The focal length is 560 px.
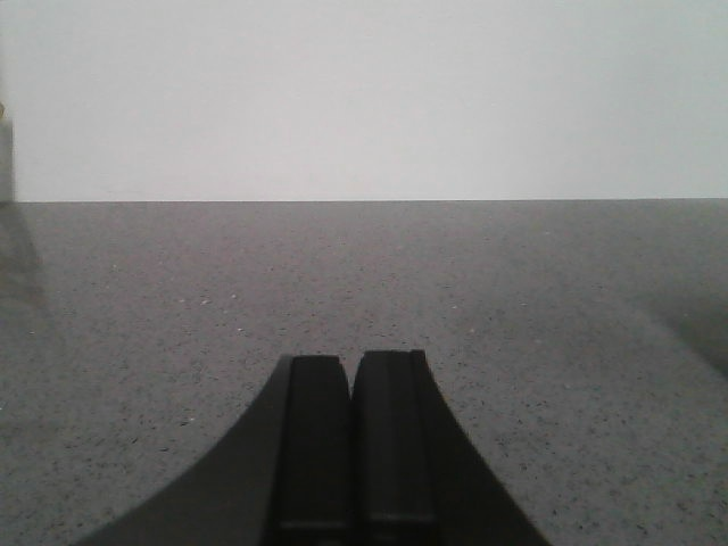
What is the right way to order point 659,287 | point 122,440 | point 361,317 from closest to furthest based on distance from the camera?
point 122,440 → point 361,317 → point 659,287

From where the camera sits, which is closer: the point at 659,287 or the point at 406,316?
the point at 406,316

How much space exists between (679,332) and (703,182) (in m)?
0.38

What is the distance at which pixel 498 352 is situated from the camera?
36.3cm

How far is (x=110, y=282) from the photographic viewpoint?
45.4 cm

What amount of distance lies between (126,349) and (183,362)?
42mm

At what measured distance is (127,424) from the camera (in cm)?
29.1

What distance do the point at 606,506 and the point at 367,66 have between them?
1.632 feet

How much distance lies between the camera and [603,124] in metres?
0.65

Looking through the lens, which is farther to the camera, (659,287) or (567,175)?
(567,175)

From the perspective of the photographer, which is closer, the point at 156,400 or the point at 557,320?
the point at 156,400

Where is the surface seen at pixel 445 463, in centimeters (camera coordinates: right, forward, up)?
(1.3, 8.0, -3.0)

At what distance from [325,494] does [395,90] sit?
597mm

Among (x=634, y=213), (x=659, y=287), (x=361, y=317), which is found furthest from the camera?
(x=634, y=213)

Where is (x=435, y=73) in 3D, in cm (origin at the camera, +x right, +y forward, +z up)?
(9.3, 62.6, 19.6)

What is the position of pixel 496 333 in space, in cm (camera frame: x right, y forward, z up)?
(9.9, 38.3, -5.7)

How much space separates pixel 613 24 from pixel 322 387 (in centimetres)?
64.6

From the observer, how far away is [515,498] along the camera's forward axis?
0.25m

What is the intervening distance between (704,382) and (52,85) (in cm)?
65.9

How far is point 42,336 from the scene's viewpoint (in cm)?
37.3

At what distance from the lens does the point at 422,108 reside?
25.19 inches

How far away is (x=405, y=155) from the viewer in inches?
25.92

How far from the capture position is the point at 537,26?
2.006 feet
